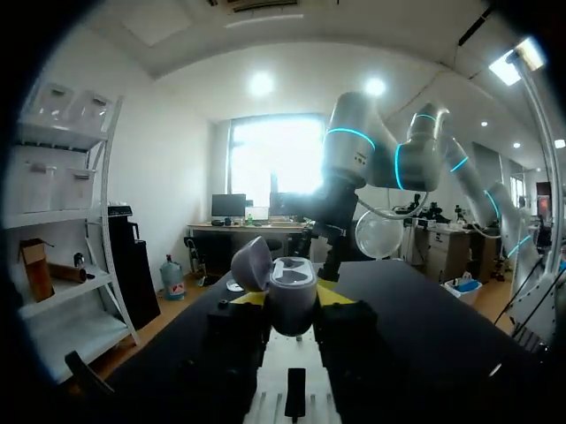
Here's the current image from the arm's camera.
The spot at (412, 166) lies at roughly 0.3 metres from the camera.
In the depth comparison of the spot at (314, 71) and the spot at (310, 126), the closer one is the spot at (314, 71).
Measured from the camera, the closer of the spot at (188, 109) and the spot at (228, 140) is the spot at (188, 109).
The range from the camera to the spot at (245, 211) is 2.6 metres.
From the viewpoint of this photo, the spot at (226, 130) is 2.9 metres away.
